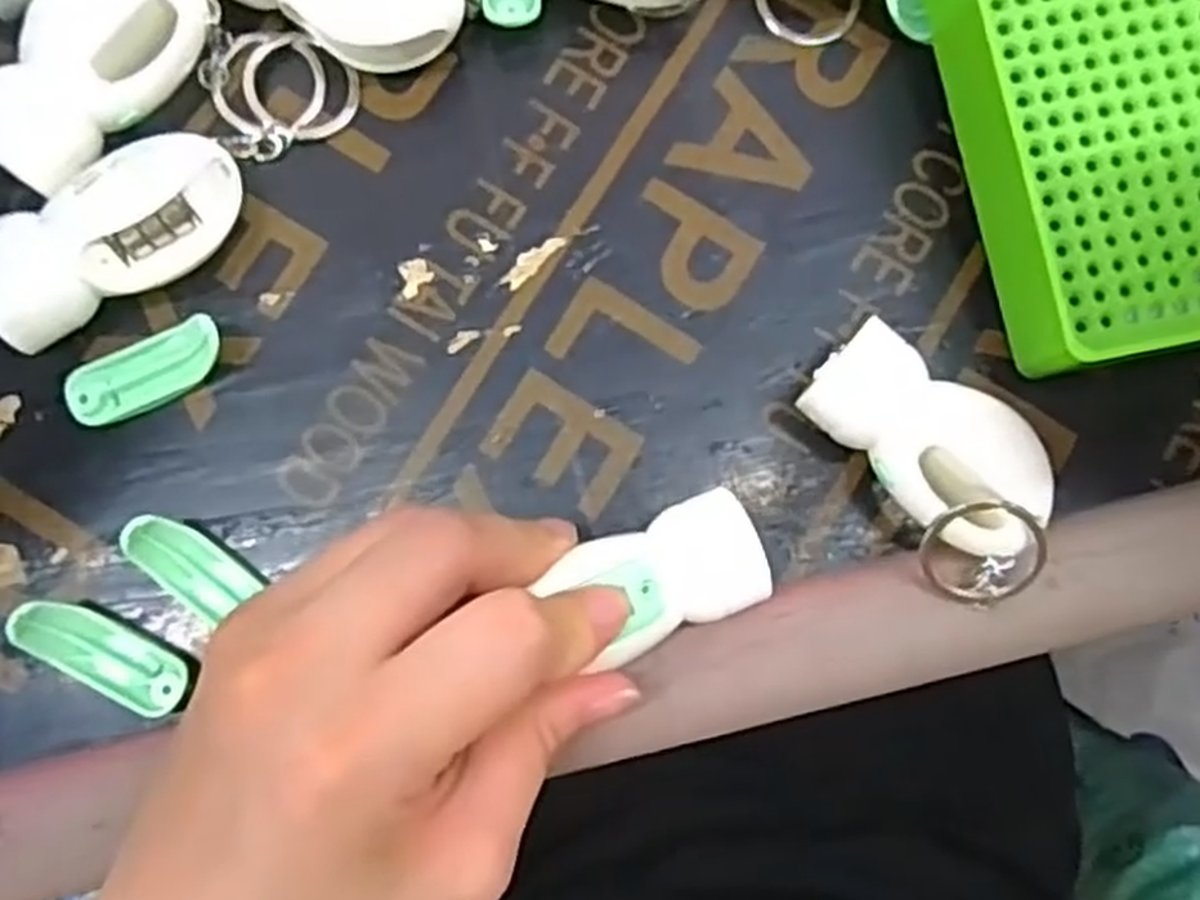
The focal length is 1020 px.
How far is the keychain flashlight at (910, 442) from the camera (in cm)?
25.9
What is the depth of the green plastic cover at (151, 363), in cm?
25.7
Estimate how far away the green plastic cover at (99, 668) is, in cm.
25.0
